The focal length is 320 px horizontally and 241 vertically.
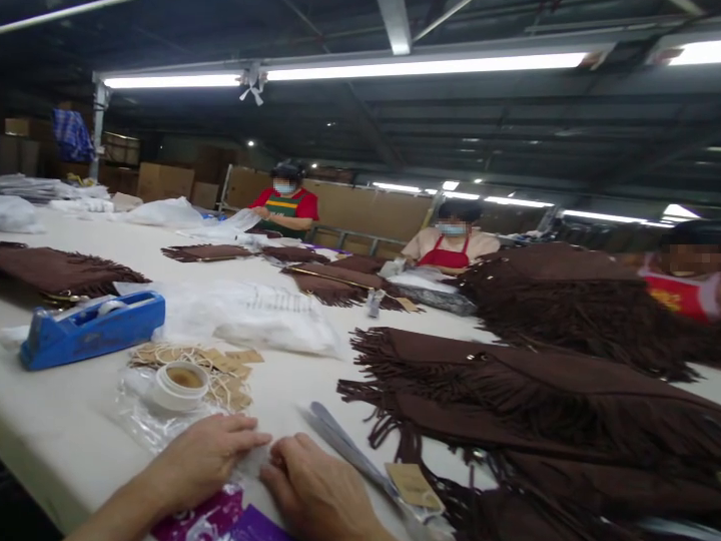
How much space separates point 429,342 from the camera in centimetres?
78.5

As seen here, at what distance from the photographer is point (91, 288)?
536mm

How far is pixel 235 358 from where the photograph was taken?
547 mm

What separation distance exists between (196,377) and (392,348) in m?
0.427

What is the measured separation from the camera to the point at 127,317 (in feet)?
1.481

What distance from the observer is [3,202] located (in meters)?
0.774

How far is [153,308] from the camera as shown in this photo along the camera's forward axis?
19.34 inches

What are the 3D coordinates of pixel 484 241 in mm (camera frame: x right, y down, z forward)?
(648, -230, 2119)

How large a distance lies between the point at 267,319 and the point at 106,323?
30.2 centimetres

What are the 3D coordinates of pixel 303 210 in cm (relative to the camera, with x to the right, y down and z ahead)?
(-34.0, -48.6, 191.4)

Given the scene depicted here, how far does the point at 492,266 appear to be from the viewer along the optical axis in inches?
51.38

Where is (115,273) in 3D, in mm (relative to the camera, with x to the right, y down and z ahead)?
(-566, 19, 614)

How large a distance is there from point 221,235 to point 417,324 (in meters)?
1.056

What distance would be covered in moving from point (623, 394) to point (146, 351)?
0.719 meters

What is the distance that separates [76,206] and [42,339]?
154.8 centimetres

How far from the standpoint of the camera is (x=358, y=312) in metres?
0.935

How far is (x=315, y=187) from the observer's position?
3440 mm

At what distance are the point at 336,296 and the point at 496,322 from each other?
0.492m
